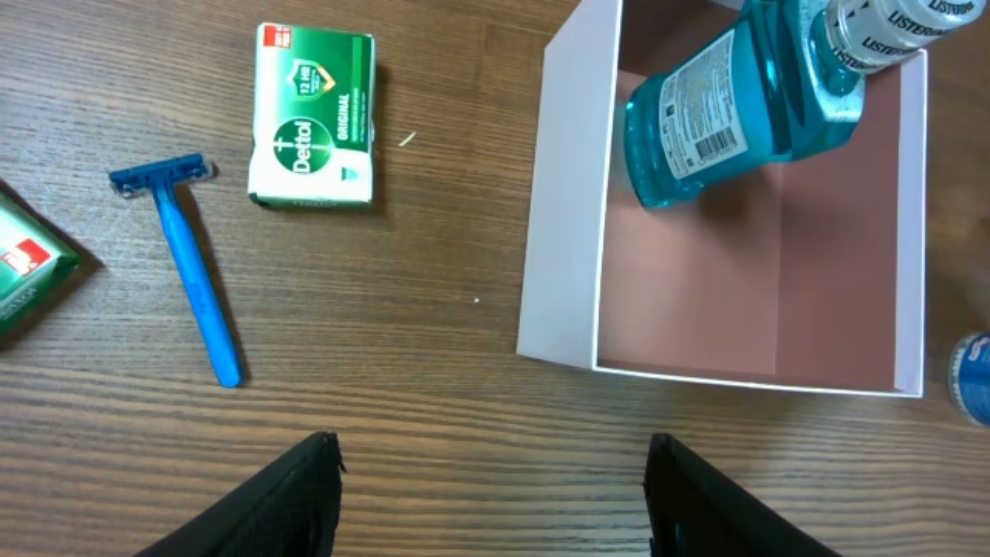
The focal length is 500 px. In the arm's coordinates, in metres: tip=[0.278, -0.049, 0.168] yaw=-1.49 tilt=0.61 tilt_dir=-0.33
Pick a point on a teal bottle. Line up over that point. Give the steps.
Teal bottle: at (754, 105)
Going straight down, the gripper lands at: (399, 374)
Offset right in the picture ≈ 0.143 m
Offset up in the picture ≈ 0.125 m
Picture right, in the arm's axes = (cos(yaw), sin(yaw)) = (cos(-1.49), sin(-1.49)) = (0.081, -0.997)
Picture up, in the arm's axes = (-sin(yaw), cos(yaw)) = (0.997, 0.081)
Move = offset right × picture right + offset up × picture up = 0.143 × (0.081, -0.997) + 0.125 × (0.997, 0.081) = (0.136, -0.132) m
New position = tip + move = (0.278, -0.049) + (0.136, -0.132) = (0.414, -0.181) m
Length of the move = √(0.136² + (-0.132)²) = 0.190 m
Lined up to begin with (within 0.02 m)? 0.190 ≥ 0.02, so no
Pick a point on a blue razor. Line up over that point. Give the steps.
Blue razor: at (157, 177)
Going straight down, the gripper lands at: (399, 374)
Offset right in the picture ≈ -0.117 m
Offset up in the picture ≈ 0.094 m
Picture right, in the arm's axes = (cos(yaw), sin(yaw)) = (cos(-1.49), sin(-1.49)) = (0.081, -0.997)
Picture up, in the arm's axes = (-sin(yaw), cos(yaw)) = (0.997, 0.081)
Move = offset right × picture right + offset up × picture up = -0.117 × (0.081, -0.997) + 0.094 × (0.997, 0.081) = (0.084, 0.124) m
New position = tip + move = (0.278, -0.049) + (0.084, 0.124) = (0.362, 0.075) m
Length of the move = √(0.084² + 0.124²) = 0.150 m
Lined up to begin with (within 0.02 m)? 0.150 ≥ 0.02, so no
